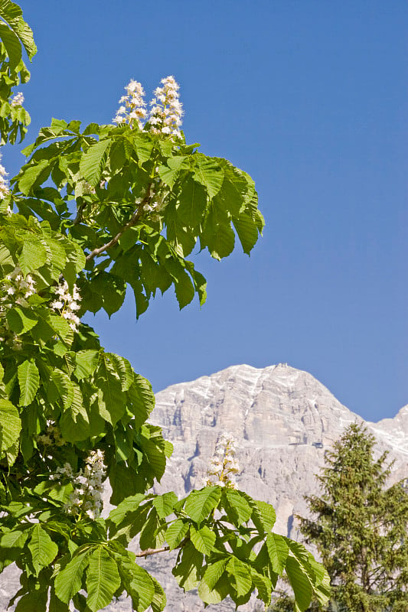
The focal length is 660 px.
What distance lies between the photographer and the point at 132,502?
3.41 metres

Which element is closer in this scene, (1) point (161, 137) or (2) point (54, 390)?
(2) point (54, 390)

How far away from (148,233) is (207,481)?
1492 millimetres

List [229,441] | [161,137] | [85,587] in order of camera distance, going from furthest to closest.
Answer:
[229,441]
[161,137]
[85,587]

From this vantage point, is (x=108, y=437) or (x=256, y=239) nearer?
(x=256, y=239)

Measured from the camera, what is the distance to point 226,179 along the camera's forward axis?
10.3 feet

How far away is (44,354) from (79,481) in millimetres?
992

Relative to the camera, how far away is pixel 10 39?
3666 mm

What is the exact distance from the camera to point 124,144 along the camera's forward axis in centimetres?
331

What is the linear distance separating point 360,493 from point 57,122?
23.6m

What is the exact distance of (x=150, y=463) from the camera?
407 cm

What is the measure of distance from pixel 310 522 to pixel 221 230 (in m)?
22.8

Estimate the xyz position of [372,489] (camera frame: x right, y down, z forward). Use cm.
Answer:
(643, 703, 2512)

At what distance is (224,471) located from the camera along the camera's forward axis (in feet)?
13.5

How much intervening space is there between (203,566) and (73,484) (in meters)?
0.96

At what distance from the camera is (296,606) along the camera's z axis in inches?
138

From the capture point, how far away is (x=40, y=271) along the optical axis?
10.8 feet

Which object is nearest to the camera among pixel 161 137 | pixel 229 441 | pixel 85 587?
pixel 85 587

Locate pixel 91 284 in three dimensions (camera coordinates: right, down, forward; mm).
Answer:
(-740, -138, 4324)

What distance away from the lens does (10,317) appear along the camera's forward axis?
3.06 meters

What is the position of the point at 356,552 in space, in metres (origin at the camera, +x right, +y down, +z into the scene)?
(5.38, 8.72, 23.23)

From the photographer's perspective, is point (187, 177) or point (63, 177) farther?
point (63, 177)

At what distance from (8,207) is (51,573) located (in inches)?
84.1
